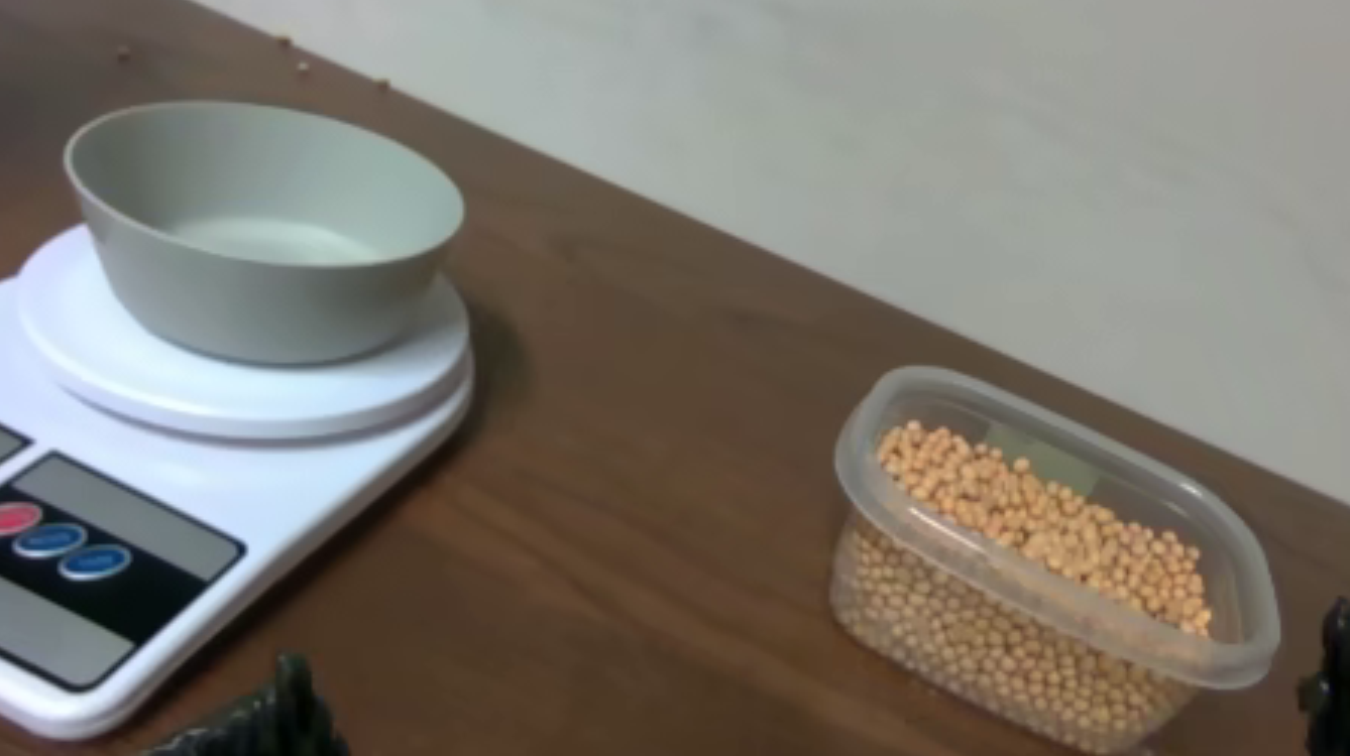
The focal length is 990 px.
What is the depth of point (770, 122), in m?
0.600
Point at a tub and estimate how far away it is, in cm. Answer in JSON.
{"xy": [1054, 651], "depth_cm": 32.4}
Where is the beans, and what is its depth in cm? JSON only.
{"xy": [1054, 530], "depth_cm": 36.6}
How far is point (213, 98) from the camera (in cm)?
55.4
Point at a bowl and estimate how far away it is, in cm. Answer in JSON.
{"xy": [264, 219], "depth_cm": 37.5}
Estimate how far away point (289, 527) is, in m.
0.285
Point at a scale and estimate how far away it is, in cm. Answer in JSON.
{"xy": [128, 603], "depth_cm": 25.3}
